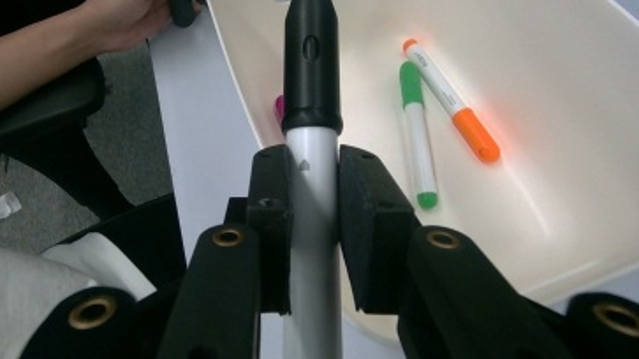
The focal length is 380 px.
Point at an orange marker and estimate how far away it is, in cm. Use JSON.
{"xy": [467, 124], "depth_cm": 29.9}
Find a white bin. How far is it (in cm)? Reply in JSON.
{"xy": [534, 44], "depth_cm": 24.1}
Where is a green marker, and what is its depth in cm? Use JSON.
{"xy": [411, 78], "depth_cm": 32.5}
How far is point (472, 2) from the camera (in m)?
0.278
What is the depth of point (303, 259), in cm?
9.1
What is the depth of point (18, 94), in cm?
38.1
